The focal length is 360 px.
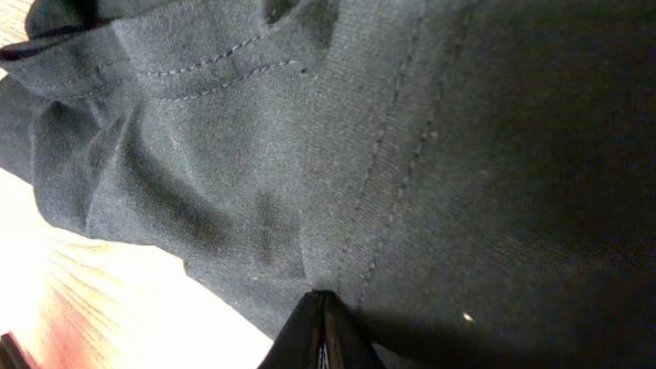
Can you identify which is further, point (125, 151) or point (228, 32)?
point (125, 151)

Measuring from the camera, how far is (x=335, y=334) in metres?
0.069

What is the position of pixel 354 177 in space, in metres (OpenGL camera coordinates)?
(0.005, 0.001, -0.074)

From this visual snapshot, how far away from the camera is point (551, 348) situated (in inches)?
2.77

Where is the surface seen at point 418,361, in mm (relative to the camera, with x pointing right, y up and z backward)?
(21, -42, -85)

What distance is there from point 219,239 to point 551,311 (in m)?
0.079

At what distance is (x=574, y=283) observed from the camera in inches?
2.52

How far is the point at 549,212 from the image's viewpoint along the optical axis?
0.061m

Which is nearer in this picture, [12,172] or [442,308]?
[442,308]

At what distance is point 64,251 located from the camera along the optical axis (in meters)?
0.227

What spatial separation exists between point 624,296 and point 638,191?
20mm

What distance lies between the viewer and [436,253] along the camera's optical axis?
0.234 ft

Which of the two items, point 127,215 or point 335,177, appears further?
point 127,215

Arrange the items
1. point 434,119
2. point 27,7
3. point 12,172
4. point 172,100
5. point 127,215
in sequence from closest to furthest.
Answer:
point 434,119 → point 172,100 → point 127,215 → point 12,172 → point 27,7

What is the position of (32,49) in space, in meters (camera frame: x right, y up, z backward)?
(-0.097, 0.045, -0.115)

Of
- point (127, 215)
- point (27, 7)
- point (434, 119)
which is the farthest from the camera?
point (27, 7)

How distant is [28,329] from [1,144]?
0.255 m

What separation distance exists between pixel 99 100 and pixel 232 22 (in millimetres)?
82

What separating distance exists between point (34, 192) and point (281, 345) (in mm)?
115

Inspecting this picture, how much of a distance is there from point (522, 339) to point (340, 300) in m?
0.039

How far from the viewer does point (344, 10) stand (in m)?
0.063

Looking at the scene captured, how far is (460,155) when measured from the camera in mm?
64

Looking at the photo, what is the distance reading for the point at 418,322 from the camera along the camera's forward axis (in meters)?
0.079
